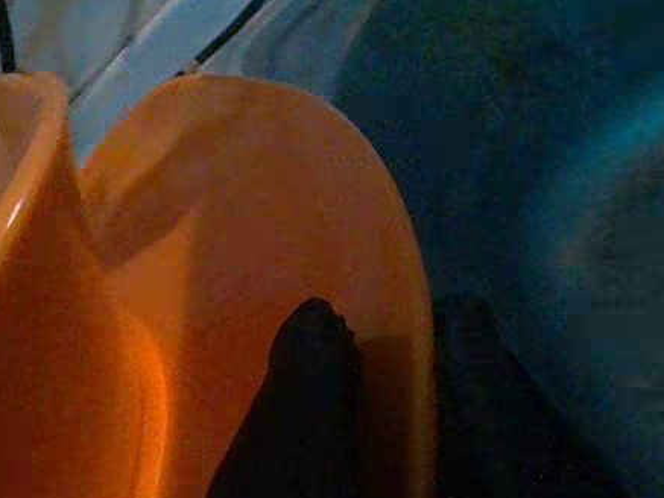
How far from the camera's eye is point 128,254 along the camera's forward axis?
0.557 feet

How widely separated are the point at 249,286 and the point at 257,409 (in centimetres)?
6.4

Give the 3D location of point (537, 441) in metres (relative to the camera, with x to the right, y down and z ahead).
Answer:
(0.022, 0.020, 0.063)

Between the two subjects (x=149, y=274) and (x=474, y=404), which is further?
(x=149, y=274)

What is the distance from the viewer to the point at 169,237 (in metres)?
0.162

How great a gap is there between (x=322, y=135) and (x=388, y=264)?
3.8cm

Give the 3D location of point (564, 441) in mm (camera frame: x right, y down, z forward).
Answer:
(25, 21, 64)

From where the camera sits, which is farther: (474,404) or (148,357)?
(148,357)

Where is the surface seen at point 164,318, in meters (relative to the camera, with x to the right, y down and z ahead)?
(-0.041, 0.017, 0.149)

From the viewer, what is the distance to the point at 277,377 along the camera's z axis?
0.075 meters

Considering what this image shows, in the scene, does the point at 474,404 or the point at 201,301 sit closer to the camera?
the point at 474,404

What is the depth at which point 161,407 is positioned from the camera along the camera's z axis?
0.135 m

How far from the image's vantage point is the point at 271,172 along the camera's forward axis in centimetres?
13.7

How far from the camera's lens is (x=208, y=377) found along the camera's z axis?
0.131 meters

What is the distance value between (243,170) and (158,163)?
36 millimetres

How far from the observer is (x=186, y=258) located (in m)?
0.155

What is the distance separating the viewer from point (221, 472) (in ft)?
0.215

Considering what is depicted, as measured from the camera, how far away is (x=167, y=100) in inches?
6.42

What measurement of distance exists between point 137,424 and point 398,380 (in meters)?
0.072
